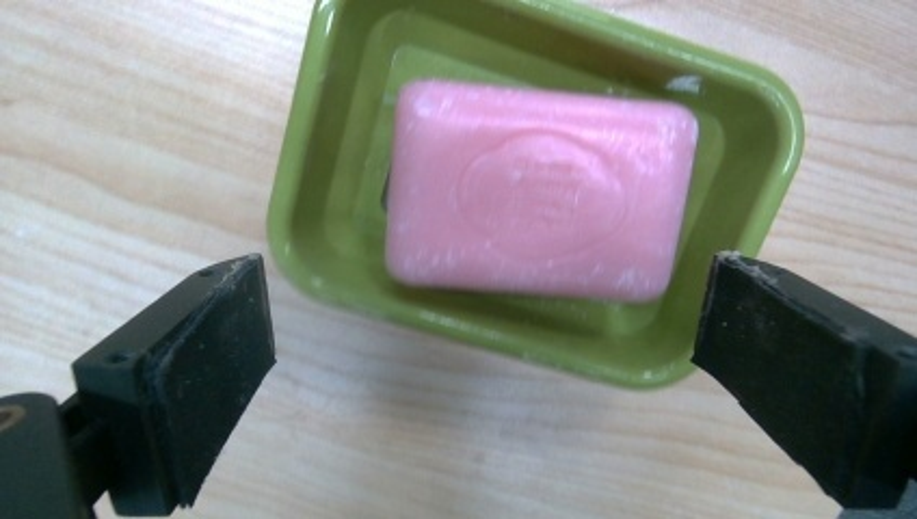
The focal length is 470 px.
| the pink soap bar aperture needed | 4.9cm. |
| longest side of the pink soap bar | 7.2cm. |
